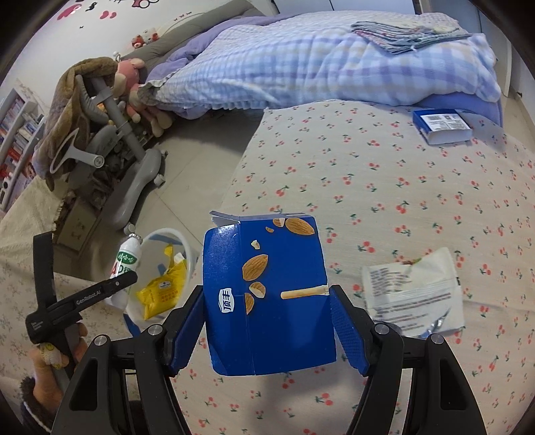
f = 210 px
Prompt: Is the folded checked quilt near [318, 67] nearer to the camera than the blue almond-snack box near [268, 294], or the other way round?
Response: blue almond-snack box

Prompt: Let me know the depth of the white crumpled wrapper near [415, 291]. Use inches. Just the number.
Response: 5.5

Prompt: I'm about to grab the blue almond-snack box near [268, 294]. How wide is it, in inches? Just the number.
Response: 2.7

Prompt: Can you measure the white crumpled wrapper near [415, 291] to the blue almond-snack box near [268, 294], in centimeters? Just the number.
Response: 13.0

